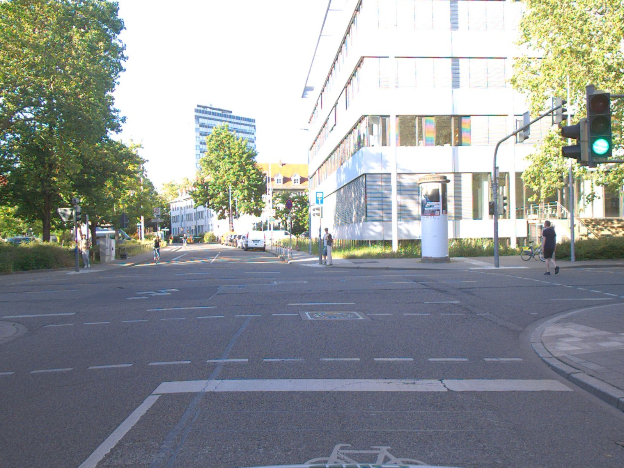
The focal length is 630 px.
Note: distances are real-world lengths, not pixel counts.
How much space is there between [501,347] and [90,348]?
591 centimetres

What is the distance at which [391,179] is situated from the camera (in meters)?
42.4

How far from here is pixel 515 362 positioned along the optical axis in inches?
302

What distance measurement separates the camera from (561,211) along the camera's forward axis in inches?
1800

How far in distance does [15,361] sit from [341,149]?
4811 centimetres

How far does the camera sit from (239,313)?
12288 millimetres

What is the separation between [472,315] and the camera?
11.7 meters

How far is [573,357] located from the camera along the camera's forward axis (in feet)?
25.5

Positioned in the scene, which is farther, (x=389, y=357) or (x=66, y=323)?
(x=66, y=323)

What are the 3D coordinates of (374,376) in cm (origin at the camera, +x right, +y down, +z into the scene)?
(69, 149, 691)

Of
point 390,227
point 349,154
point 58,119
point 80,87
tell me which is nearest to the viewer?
point 80,87

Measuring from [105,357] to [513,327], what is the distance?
20.7ft

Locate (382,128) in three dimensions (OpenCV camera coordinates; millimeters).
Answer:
(5254, -7525, 47076)

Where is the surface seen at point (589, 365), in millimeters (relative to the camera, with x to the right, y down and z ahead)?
(3219, 1450, 7245)

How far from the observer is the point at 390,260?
3281cm

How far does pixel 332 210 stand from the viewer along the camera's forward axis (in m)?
62.4

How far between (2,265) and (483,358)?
27.2 meters

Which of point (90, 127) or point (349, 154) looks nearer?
point (90, 127)

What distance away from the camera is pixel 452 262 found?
3011cm

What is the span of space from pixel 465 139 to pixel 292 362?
123 feet

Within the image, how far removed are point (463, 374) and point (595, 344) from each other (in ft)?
8.39

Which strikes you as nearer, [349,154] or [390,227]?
[390,227]

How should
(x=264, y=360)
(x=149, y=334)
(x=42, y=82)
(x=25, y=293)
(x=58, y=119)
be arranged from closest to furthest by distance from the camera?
(x=264, y=360) → (x=149, y=334) → (x=25, y=293) → (x=42, y=82) → (x=58, y=119)
